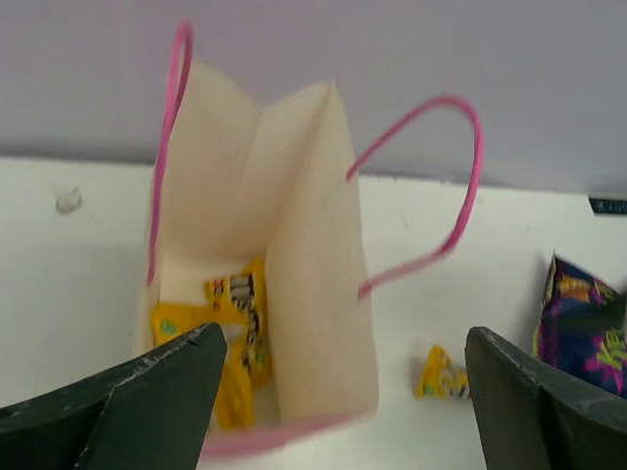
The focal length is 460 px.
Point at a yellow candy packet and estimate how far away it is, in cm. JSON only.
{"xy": [444, 381], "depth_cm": 49.2}
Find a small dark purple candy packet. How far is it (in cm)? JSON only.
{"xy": [594, 356], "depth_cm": 52.9}
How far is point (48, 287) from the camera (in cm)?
43.3
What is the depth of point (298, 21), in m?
0.379
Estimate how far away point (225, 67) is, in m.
0.414
